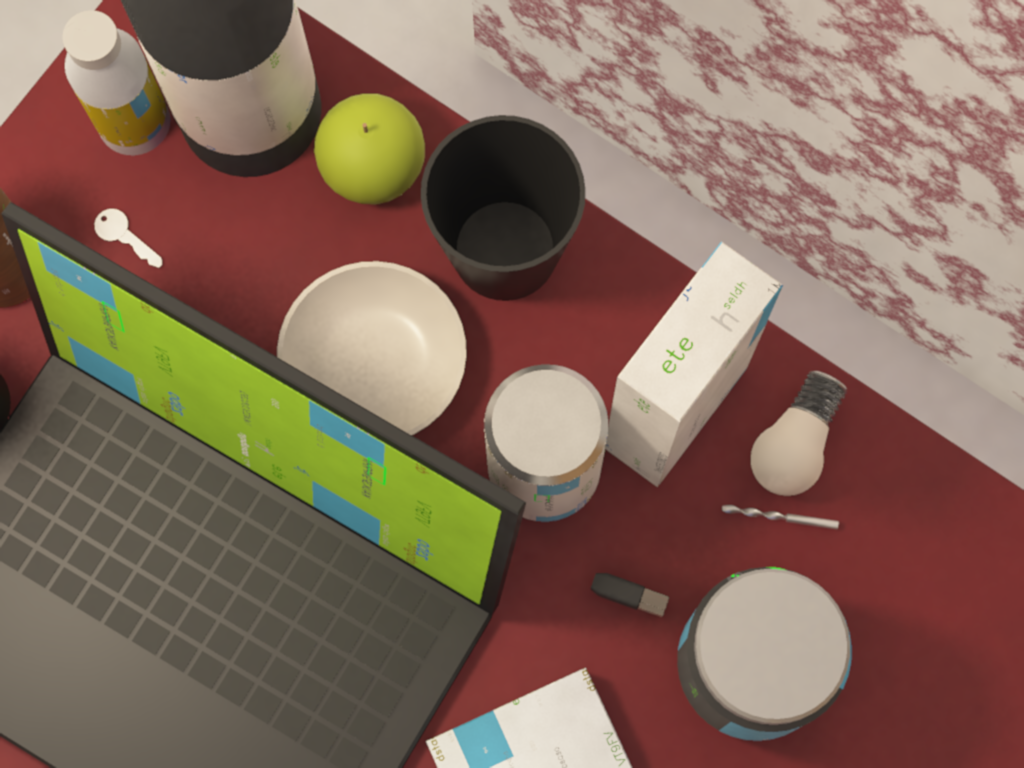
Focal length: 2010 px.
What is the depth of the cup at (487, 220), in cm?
115.2
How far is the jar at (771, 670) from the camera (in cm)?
106.6
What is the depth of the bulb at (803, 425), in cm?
118.4
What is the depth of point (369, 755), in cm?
113.8
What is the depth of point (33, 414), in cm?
118.5
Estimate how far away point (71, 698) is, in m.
1.146
